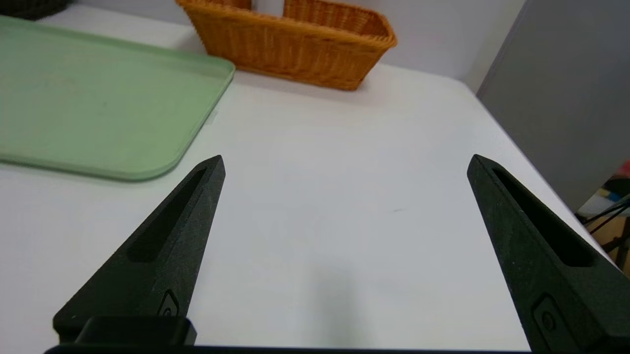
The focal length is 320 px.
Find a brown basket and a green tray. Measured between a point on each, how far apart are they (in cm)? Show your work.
Brown basket: pixel (320, 45), depth ≈ 41.6 cm
Green tray: pixel (108, 100), depth ≈ 34.0 cm
Difference across the image ≈ 24.5 cm
Depth difference = 41.6 - 34.0 = 7.6 cm
Distance = √(difference across the image² + depth difference²) = √(24.5² + 7.6²) = 25.7 cm
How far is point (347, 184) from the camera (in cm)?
30.7
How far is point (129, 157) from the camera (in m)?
0.28
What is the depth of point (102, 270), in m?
0.07
